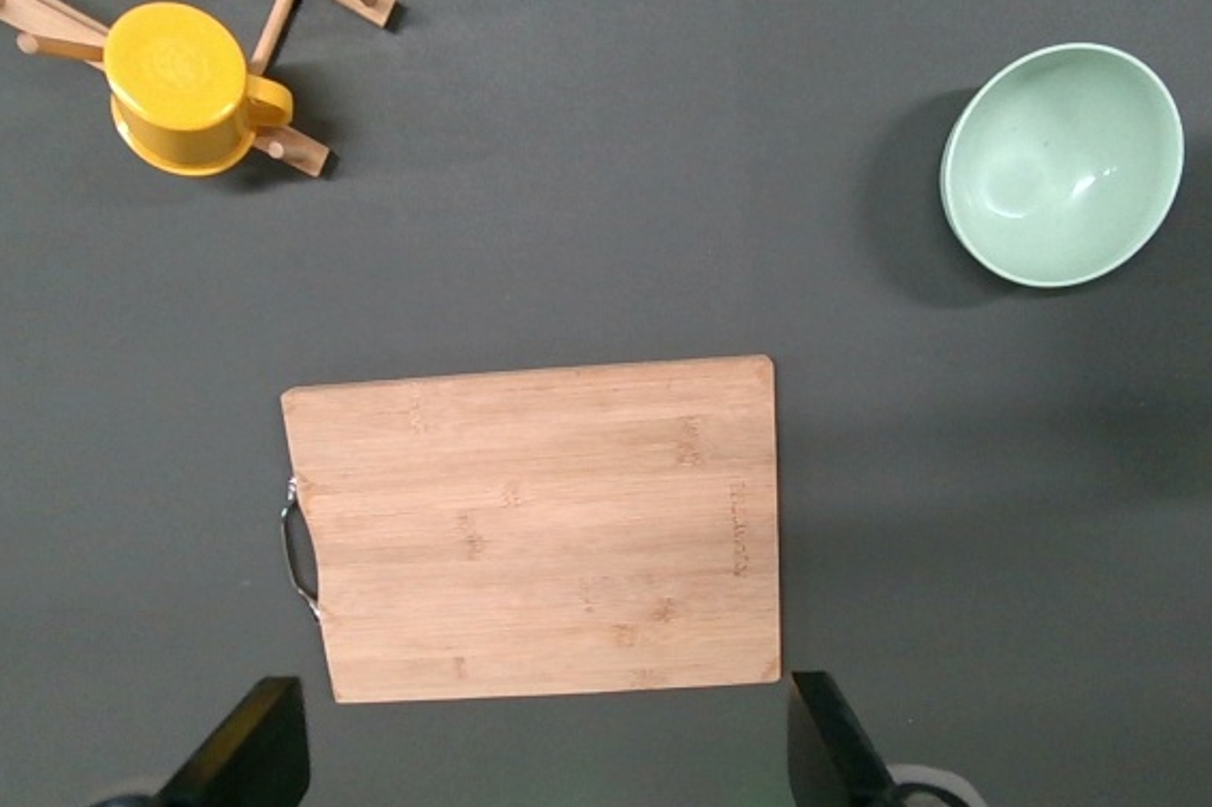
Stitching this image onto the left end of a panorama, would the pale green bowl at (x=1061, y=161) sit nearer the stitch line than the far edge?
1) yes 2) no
1
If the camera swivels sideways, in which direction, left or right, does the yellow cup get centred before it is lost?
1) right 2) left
2
